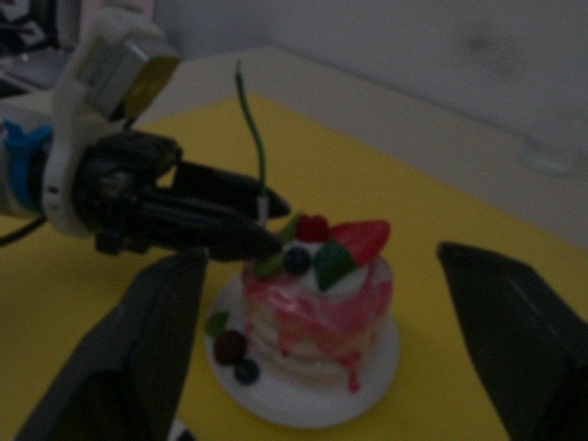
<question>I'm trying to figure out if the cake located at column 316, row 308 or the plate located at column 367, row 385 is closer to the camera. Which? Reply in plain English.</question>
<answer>Going with the cake.</answer>
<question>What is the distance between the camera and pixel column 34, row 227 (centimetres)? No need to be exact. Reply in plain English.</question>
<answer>Estimated at 23 cm.</answer>
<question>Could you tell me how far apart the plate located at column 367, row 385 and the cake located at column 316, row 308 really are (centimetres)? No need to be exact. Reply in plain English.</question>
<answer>I'd say 7 cm.</answer>
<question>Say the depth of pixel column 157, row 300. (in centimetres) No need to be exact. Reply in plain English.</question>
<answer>About 7 cm from the camera.</answer>
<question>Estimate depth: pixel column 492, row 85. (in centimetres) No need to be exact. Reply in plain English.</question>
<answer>Roughly 58 cm.</answer>
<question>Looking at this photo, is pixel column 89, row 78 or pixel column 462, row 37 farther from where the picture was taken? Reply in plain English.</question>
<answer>Pixel column 462, row 37.</answer>
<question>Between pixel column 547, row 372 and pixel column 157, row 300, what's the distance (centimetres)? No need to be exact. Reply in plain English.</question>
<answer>It comes to 7 cm.</answer>
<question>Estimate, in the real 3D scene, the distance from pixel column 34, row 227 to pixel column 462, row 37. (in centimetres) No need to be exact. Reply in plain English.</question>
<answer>Best guess: 65 cm.</answer>
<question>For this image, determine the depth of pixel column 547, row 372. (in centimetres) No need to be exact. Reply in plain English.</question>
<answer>Approximately 6 cm.</answer>
